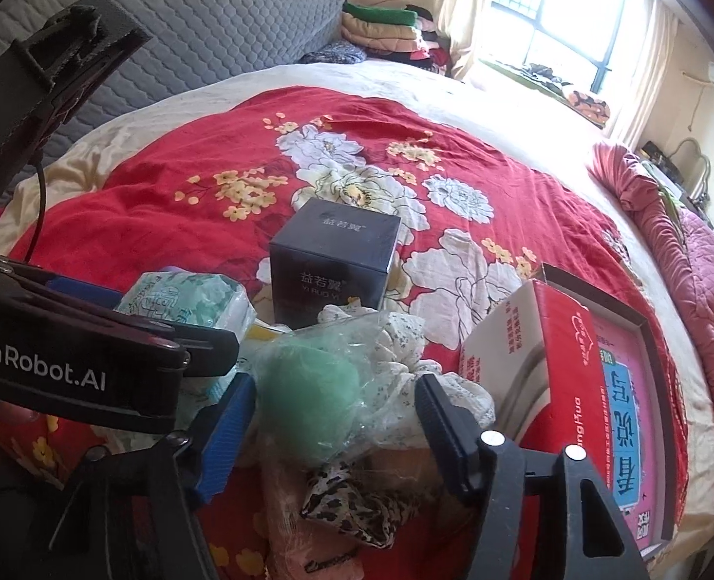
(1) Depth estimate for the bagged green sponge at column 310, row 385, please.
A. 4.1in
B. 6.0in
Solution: A. 4.1in
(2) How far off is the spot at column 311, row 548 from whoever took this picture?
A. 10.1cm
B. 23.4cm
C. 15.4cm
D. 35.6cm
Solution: A. 10.1cm
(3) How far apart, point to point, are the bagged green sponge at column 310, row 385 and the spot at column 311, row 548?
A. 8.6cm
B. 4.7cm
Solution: A. 8.6cm
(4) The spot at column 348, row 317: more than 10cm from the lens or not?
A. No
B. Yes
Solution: B. Yes
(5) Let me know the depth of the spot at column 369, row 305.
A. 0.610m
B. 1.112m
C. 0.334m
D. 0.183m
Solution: D. 0.183m
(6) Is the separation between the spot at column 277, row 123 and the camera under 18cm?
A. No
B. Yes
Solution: A. No
